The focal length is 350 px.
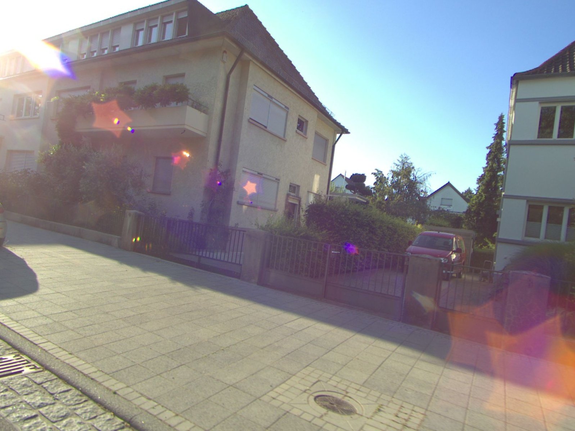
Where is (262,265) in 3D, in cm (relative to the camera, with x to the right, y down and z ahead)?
(-52, 102, 750)

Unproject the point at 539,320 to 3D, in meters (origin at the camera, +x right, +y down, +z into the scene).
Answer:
(3.52, 1.42, 4.97)

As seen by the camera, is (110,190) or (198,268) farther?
(110,190)

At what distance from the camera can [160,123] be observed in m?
12.4

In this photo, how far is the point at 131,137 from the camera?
14584 millimetres

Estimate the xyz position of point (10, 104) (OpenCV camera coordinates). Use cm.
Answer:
(-1595, -615, 2042)

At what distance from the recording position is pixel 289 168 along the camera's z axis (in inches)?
648

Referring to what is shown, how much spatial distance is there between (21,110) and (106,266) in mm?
19090

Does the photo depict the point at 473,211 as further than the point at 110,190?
Yes

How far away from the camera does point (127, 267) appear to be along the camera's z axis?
7.47 metres

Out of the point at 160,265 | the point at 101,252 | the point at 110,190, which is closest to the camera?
the point at 160,265

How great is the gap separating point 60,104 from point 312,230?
12912 millimetres

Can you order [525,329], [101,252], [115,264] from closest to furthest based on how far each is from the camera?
[525,329], [115,264], [101,252]

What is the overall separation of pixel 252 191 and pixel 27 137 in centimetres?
1378

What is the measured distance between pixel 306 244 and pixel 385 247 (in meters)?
6.41

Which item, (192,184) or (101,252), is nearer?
(101,252)

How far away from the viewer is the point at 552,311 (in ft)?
19.1

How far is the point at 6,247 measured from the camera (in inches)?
317

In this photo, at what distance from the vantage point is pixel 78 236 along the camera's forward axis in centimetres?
1110

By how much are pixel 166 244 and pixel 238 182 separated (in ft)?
15.8

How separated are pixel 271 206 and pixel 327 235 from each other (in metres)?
6.51

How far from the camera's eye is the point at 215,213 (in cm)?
1282

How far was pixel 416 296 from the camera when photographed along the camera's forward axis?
580 centimetres
